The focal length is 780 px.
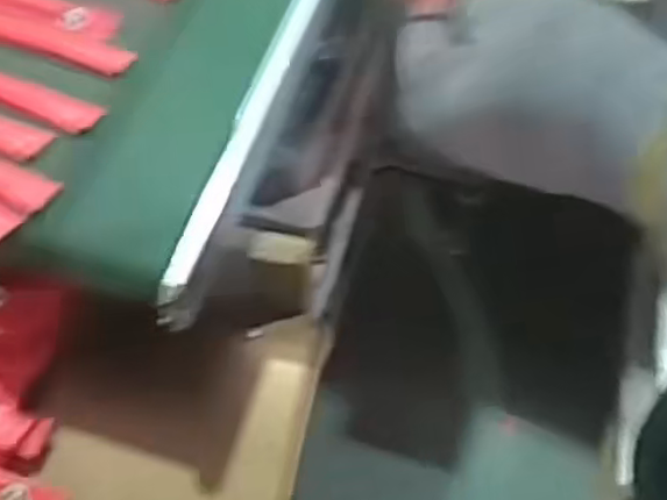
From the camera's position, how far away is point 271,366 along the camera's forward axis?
0.562m

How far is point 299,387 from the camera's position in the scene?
1.801ft

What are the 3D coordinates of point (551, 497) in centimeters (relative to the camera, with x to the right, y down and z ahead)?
(28.2, 32.0, 105.3)

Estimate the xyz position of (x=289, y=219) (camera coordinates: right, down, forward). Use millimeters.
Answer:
(-39, -27, 679)

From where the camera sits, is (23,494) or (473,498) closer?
(23,494)

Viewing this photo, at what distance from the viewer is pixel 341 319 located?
105.7cm

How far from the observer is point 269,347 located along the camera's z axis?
57.7cm

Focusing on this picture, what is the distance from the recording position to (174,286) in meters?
0.462

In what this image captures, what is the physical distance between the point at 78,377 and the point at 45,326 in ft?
0.201

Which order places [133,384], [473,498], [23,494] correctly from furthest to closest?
[473,498], [133,384], [23,494]

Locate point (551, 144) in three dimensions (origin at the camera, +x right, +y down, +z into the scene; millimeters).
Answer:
(64, -31, 230)

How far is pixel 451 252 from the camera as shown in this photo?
113.8cm

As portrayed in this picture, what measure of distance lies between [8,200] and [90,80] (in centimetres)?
11.1

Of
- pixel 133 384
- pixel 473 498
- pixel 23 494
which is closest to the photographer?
pixel 23 494

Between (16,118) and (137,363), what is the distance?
21.1 cm

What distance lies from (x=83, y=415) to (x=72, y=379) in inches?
1.10

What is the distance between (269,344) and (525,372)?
2.019 feet

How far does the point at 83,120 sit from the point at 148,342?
191 mm

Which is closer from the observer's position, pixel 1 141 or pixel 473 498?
pixel 1 141

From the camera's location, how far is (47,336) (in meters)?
0.550

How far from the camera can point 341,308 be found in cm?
105.8

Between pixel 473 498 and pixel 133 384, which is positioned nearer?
pixel 133 384

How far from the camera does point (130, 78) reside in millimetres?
555
